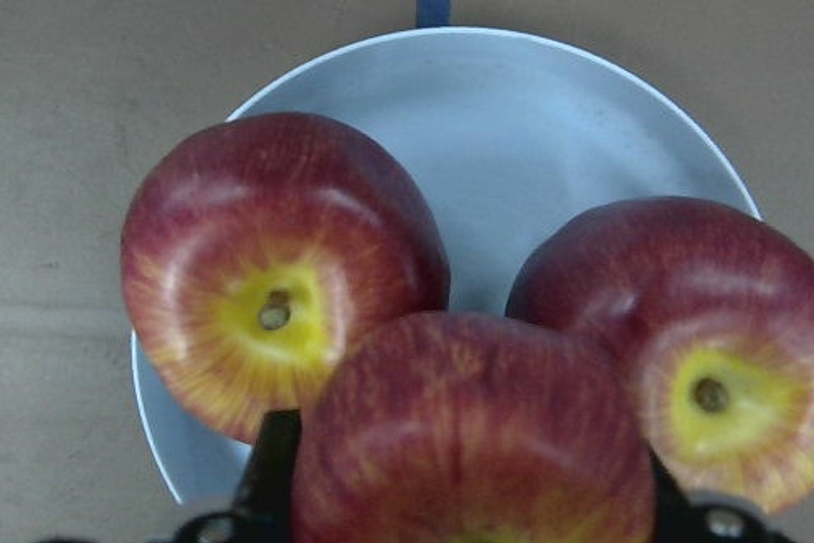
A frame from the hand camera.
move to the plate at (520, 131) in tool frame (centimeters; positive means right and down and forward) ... (2.7, -6.2, 6.8)
